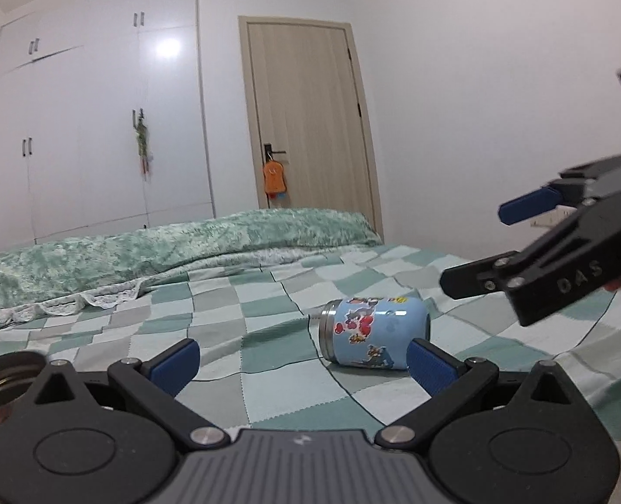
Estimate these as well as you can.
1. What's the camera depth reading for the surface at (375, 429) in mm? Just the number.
234
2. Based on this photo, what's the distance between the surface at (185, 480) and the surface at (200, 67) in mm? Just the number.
2294
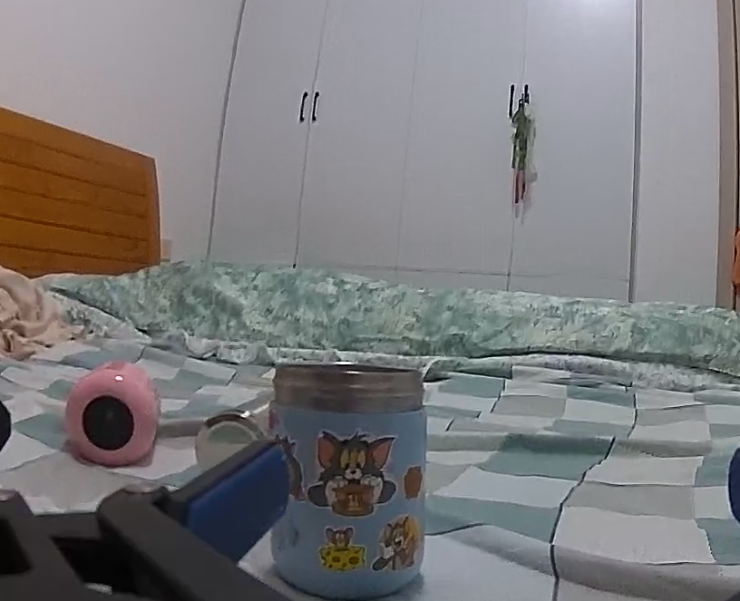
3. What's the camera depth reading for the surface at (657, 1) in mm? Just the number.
2117
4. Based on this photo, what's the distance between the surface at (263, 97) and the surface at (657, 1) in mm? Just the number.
1598
